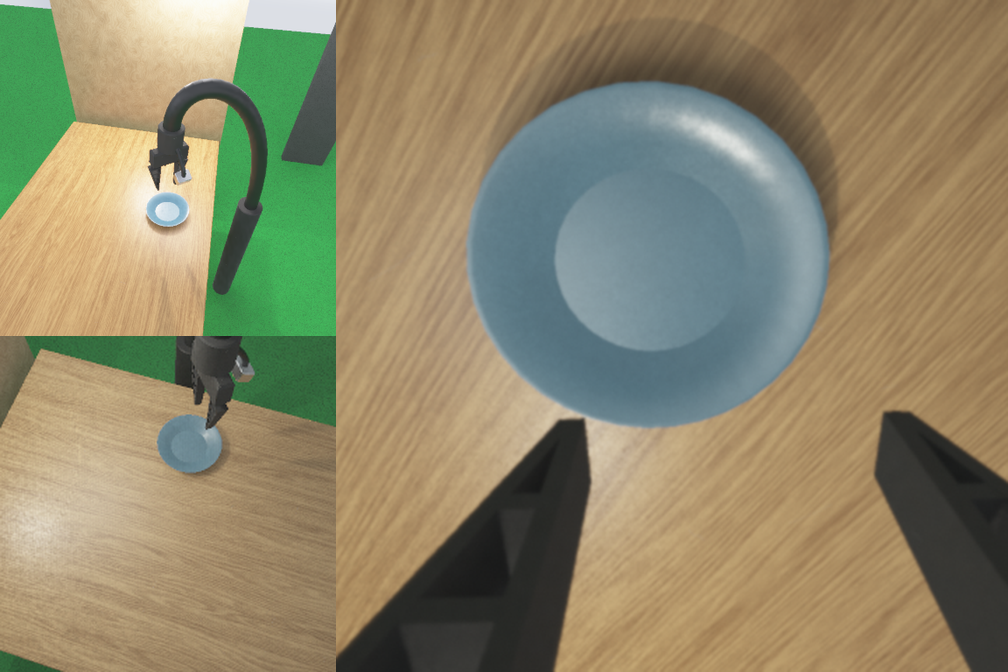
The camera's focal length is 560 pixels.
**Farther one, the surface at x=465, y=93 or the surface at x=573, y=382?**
the surface at x=573, y=382

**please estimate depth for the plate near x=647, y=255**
25.5 centimetres

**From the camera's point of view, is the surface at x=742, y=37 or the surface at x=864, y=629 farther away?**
the surface at x=864, y=629

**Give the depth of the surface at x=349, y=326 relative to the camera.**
27.2 centimetres

